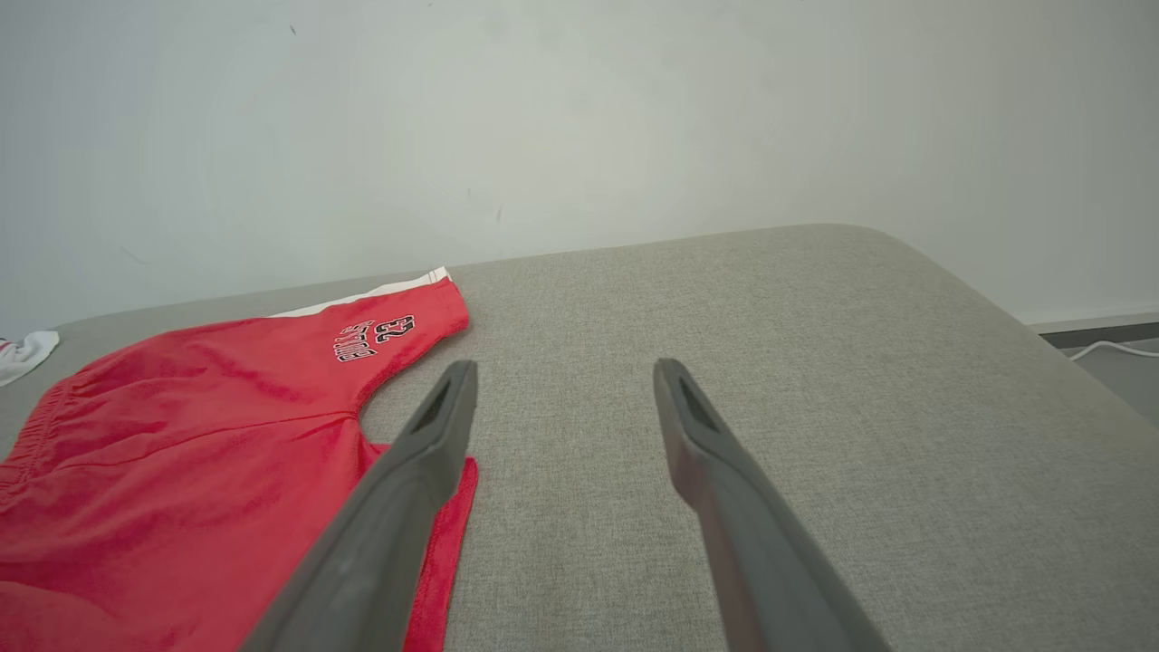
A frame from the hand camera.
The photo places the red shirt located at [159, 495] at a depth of 22.8 cm.
